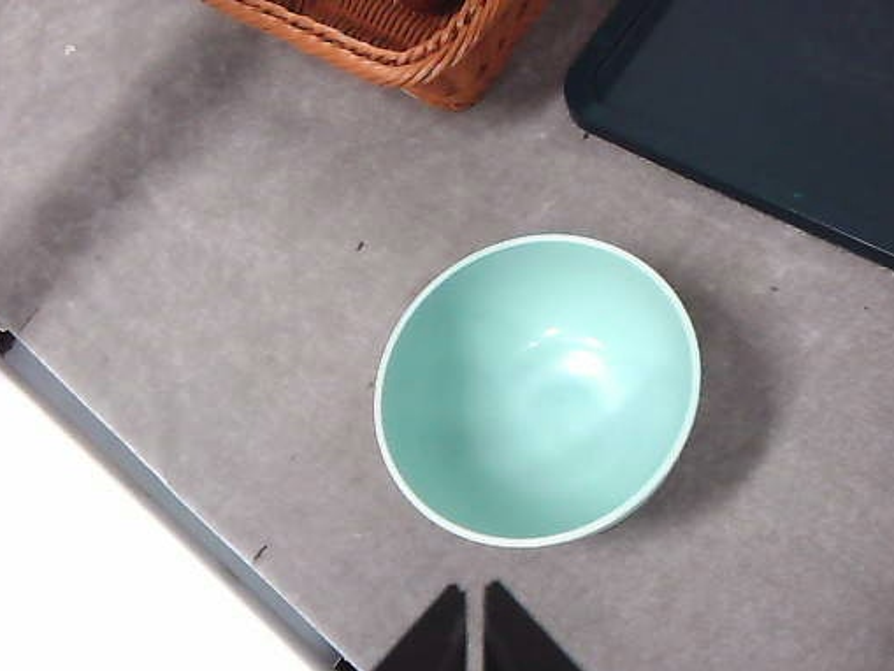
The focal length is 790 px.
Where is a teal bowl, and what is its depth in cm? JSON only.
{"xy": [540, 392], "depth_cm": 33.9}
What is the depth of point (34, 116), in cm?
51.9
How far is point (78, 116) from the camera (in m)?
0.504
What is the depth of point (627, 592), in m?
0.304
